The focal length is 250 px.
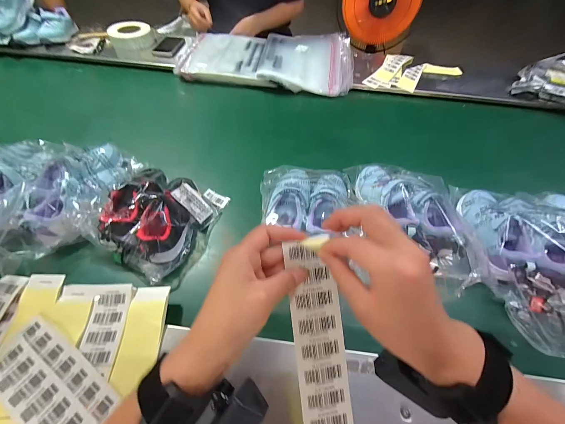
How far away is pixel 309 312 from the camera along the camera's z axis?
0.849 feet

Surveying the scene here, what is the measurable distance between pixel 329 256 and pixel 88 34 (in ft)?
3.93

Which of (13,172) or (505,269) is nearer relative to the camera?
(505,269)

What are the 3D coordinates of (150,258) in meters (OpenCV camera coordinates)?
(-0.218, 0.076, 0.416)

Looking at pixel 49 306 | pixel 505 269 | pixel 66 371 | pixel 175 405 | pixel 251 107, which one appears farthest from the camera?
pixel 251 107

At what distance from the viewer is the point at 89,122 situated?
63.7 cm

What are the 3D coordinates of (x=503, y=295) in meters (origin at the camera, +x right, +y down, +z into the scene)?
(0.367, 0.138, 0.421)

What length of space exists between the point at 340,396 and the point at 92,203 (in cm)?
47.9

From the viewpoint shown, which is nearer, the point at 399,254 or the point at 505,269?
the point at 399,254

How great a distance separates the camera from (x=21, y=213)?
423 mm

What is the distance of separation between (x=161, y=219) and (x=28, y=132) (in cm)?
46.5

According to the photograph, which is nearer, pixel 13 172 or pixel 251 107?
pixel 13 172

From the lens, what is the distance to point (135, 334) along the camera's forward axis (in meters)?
0.36

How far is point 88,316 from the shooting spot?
1.195ft

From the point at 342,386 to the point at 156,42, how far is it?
45.20 inches

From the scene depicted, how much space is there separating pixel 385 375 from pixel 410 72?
0.92 metres

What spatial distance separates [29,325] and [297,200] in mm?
431

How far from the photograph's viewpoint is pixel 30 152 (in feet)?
1.75

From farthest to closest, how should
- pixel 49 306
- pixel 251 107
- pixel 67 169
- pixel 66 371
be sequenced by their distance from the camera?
pixel 251 107, pixel 67 169, pixel 49 306, pixel 66 371

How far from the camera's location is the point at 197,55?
0.85 m

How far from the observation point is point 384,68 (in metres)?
0.85

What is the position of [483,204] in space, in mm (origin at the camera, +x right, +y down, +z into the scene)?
(392, -14, 494)

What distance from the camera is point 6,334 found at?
0.35 meters
